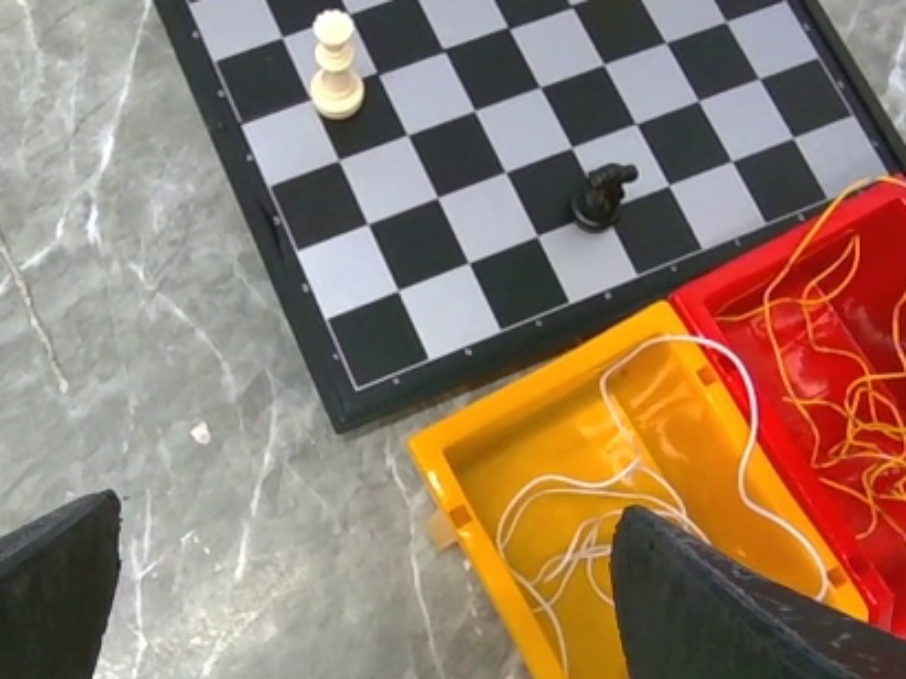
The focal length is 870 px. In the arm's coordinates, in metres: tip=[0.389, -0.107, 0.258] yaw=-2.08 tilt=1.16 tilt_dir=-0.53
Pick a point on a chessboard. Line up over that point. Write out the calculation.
Chessboard: at (433, 267)
Where the gripper would land: (364, 603)
Offset right in the image ≈ 0.029 m
Offset up in the image ≈ 0.150 m
Image right, in the arm's axes = (cos(yaw), sin(yaw)) = (cos(-2.08), sin(-2.08)) = (-0.487, -0.873)
Image up, in the arm's axes = (-sin(yaw), cos(yaw)) = (0.873, -0.487)
Move = offset right · image right + offset up · image up = 0.029 · (-0.487, -0.873) + 0.150 · (0.873, -0.487) = (0.117, -0.098) m
Target = tip + move = (0.389, -0.107) + (0.117, -0.098) = (0.506, -0.205) m
Length of the move = √(0.117² + (-0.098)²) = 0.153 m
Lined up before the move (within 0.02 m)? 0.153 ≥ 0.02, so no
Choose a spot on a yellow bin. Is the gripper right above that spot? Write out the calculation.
Yellow bin: at (669, 422)
Where the gripper would land: (364, 603)
Offset right in the image ≈ 0.129 m
Offset up in the image ≈ 0.075 m
Image right, in the arm's axes = (cos(yaw), sin(yaw)) = (cos(-2.08), sin(-2.08)) = (-0.487, -0.873)
Image up, in the arm's axes = (-sin(yaw), cos(yaw)) = (0.873, -0.487)
Move = offset right · image right + offset up · image up = 0.129 · (-0.487, -0.873) + 0.075 · (0.873, -0.487) = (0.003, -0.149) m
Target = tip + move = (0.389, -0.107) + (0.003, -0.149) = (0.392, -0.256) m
Length of the move = √(0.003² + (-0.149)²) = 0.149 m
Lined up (within 0.02 m)? 0.149 ≥ 0.02, so no
